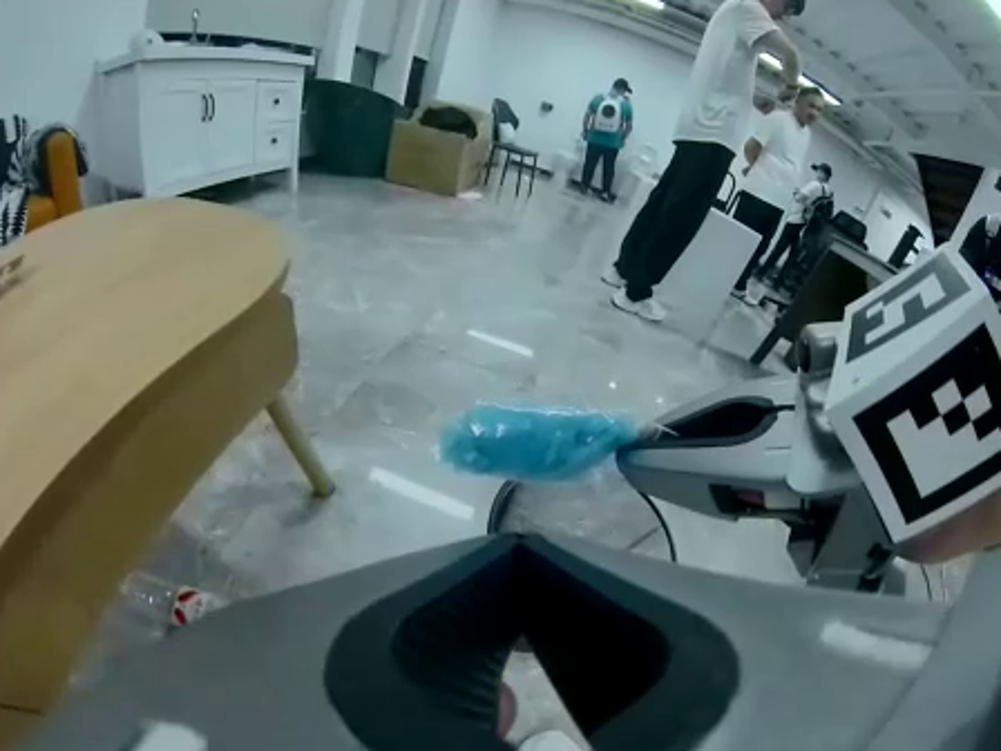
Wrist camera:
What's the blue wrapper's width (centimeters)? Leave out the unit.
4

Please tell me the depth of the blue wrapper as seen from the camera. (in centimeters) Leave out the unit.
18

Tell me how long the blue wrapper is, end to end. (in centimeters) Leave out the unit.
10

